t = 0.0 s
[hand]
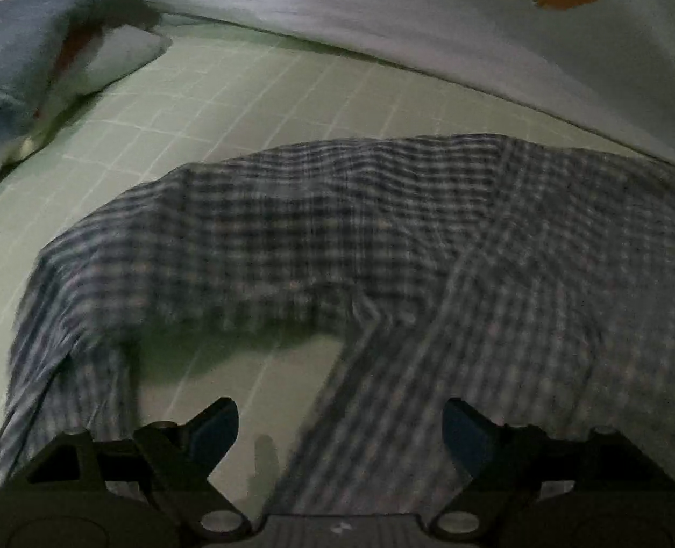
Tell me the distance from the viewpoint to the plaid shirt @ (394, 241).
Roughly 22.4 cm
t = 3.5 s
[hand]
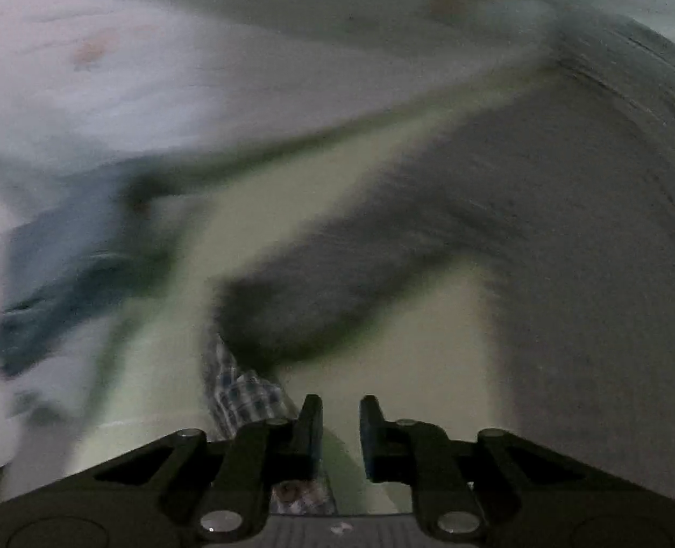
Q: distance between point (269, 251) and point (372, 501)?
Roughly 25.5 cm
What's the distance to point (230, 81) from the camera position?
Roughly 47.5 cm
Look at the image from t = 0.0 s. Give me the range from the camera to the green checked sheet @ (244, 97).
Roughly 30.7 cm
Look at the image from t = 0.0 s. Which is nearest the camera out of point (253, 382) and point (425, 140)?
Point (253, 382)
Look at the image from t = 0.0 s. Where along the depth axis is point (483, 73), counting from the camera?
Roughly 32.9 cm
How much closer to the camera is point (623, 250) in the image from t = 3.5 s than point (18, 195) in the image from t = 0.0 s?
5.5 cm
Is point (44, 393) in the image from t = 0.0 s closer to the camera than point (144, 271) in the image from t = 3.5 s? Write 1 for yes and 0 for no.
1
